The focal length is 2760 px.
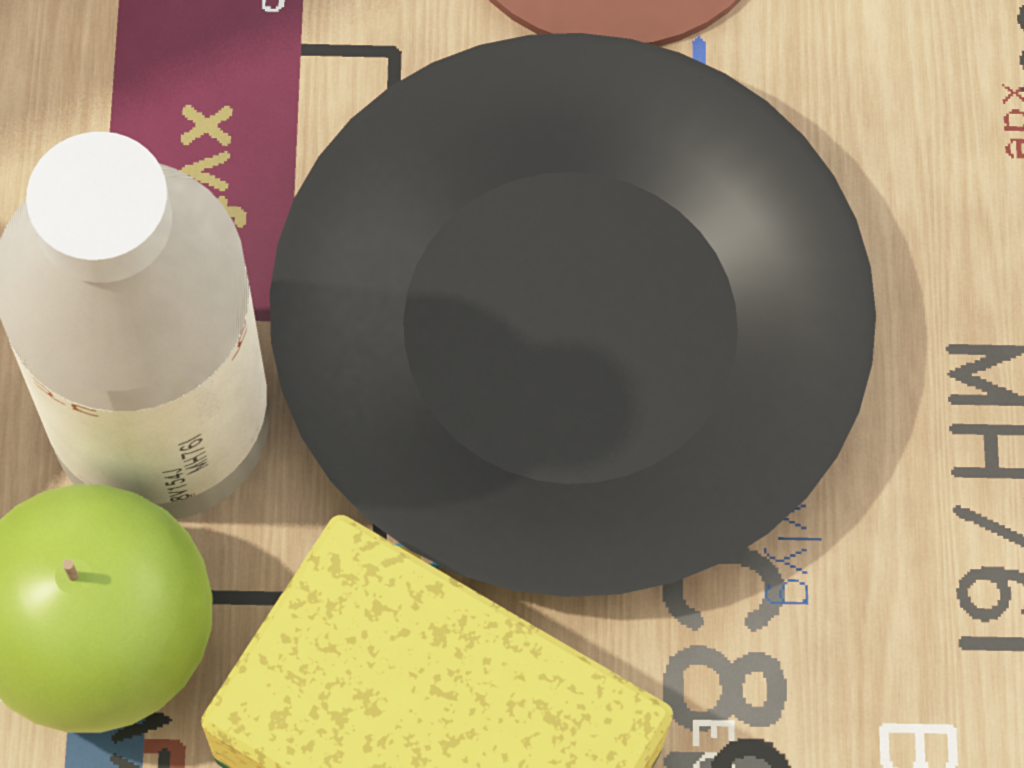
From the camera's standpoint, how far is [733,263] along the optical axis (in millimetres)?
740

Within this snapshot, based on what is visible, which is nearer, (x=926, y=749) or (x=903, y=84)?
(x=926, y=749)

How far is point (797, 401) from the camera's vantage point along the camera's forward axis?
0.718 metres

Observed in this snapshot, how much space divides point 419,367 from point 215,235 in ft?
0.375

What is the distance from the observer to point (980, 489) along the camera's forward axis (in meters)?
0.725

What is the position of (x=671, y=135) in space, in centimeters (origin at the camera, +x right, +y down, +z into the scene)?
(4.3, -6.7, 74.6)

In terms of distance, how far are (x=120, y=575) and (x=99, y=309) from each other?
0.077 meters

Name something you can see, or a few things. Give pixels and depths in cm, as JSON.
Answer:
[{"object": "bottle", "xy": [135, 325], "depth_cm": 61.3}]

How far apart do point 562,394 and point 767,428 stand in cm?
5.5

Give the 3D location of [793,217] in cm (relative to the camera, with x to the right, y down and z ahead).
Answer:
(7.5, -4.4, 73.6)

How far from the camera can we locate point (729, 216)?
742 mm

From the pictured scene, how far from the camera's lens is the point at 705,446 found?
2.364ft

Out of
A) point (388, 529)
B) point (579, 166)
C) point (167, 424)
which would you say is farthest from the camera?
point (579, 166)

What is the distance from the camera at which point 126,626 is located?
2.142ft

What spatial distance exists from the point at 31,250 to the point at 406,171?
152mm

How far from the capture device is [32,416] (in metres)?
0.726

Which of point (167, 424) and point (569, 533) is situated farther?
point (569, 533)

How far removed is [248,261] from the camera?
743 mm
